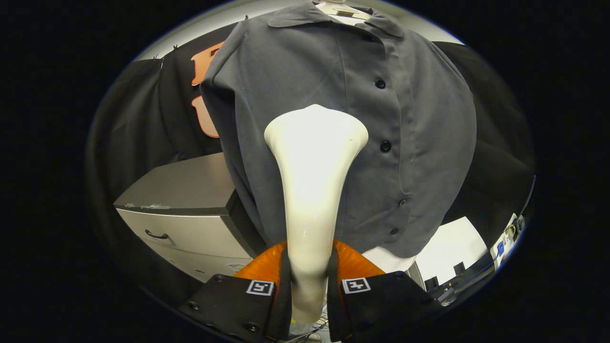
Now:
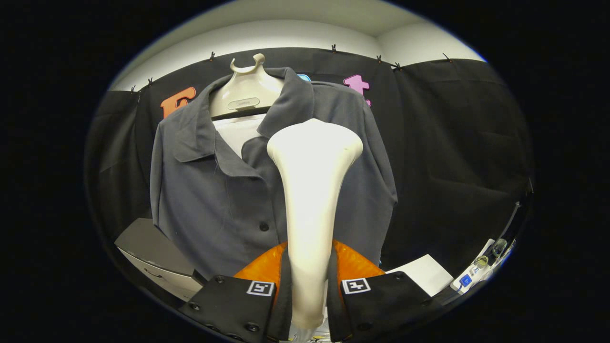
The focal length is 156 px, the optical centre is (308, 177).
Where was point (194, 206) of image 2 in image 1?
[287, 62]
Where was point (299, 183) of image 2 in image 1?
moved
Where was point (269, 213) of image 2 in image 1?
[389, 76]
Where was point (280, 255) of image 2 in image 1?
on the gripper
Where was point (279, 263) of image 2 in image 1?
on the gripper
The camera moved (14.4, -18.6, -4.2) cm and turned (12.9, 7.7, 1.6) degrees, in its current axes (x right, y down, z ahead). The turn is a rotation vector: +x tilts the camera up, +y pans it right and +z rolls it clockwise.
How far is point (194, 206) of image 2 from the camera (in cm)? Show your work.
In image 1: (287, 62)
Lens distortion: too large to triangulate
Depth by eye ≈ 21.1 cm
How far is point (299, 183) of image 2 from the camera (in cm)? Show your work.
In image 1: it moved, so can't triangulate
Depth by eye ≈ 11.5 cm
